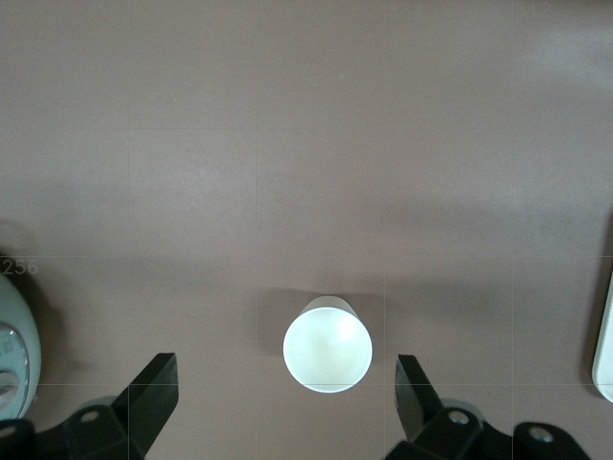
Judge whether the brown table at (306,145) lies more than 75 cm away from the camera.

no

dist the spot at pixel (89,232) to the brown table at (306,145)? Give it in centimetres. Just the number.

26.2

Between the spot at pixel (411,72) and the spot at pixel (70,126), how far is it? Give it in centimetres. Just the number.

37.0

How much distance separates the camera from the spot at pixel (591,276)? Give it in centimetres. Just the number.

38.3

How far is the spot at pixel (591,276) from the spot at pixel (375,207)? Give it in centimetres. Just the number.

23.5

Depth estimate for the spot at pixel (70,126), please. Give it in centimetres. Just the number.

40.4

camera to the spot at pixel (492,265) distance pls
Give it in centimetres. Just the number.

38.9

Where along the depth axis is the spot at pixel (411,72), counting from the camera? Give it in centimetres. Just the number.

37.7

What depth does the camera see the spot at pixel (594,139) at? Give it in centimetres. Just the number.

37.1

